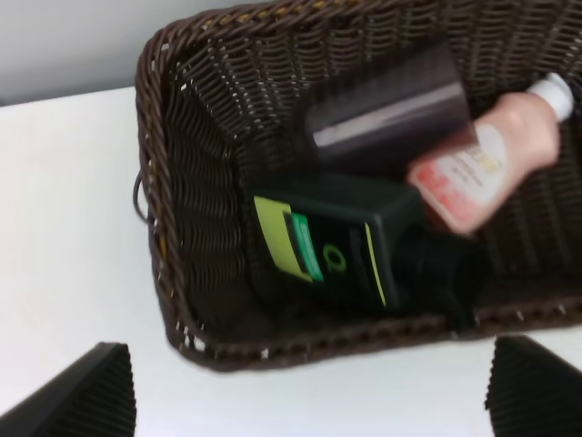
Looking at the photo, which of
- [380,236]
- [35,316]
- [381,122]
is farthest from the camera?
[35,316]

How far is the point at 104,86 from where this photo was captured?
0.41 meters

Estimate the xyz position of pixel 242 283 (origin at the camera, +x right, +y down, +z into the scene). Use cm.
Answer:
(-3.2, 3.8, 33.5)

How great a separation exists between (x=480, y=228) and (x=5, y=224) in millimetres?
312

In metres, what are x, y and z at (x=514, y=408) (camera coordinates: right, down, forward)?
(0.043, 0.037, 0.110)

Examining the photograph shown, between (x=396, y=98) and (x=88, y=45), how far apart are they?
8.75 inches

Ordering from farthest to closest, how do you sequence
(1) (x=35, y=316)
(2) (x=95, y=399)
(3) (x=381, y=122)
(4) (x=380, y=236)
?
(1) (x=35, y=316)
(3) (x=381, y=122)
(4) (x=380, y=236)
(2) (x=95, y=399)

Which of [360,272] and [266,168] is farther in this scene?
[266,168]

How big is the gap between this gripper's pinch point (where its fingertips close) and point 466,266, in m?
0.13

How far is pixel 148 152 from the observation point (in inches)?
10.90

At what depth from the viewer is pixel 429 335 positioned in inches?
9.52

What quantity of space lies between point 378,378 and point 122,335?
16.5 centimetres

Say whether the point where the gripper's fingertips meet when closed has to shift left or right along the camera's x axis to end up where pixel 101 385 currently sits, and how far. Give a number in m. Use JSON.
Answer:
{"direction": "left", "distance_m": 0.040}

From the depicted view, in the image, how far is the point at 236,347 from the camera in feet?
0.82

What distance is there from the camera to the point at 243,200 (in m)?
0.36

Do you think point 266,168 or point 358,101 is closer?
point 358,101

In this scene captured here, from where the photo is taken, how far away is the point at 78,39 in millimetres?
375

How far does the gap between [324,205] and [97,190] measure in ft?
0.62

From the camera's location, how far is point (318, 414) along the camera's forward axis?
0.34 meters

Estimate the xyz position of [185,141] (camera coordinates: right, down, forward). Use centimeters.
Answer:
(-6.1, -4.4, 30.4)

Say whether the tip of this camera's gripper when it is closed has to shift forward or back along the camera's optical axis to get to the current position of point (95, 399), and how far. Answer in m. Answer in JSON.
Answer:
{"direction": "back", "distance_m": 0.022}

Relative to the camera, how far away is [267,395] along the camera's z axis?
34.5 centimetres

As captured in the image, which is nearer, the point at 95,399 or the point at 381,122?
the point at 95,399

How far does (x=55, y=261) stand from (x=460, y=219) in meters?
0.26

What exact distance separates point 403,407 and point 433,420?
0.02 metres

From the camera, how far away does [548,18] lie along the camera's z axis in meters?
0.31

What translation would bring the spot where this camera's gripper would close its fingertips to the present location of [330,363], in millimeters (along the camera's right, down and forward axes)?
(18, 58, 222)
